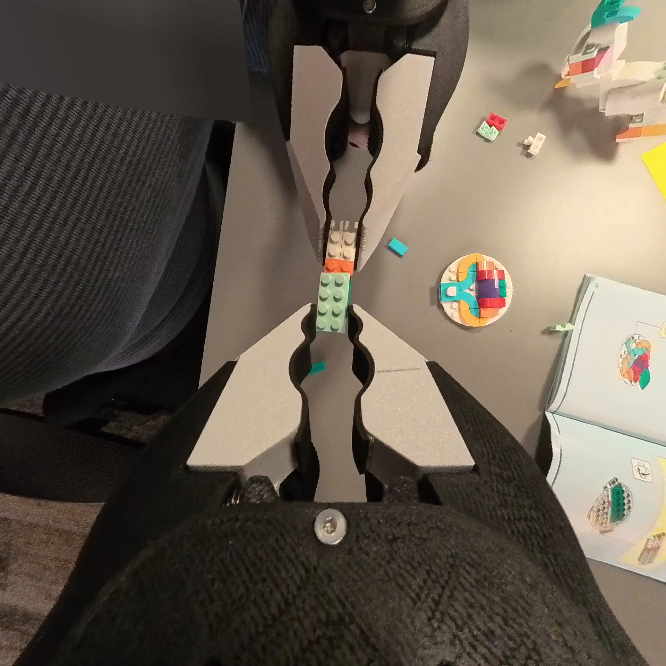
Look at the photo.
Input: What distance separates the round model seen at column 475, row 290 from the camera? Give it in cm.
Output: 24.6
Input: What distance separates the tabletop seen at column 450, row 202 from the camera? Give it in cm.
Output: 25.0
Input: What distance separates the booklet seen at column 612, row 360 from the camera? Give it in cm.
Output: 24.4
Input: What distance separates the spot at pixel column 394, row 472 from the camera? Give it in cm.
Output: 6.8
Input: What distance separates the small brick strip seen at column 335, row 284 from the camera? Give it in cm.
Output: 15.3
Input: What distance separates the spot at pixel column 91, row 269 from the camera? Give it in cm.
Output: 15.5
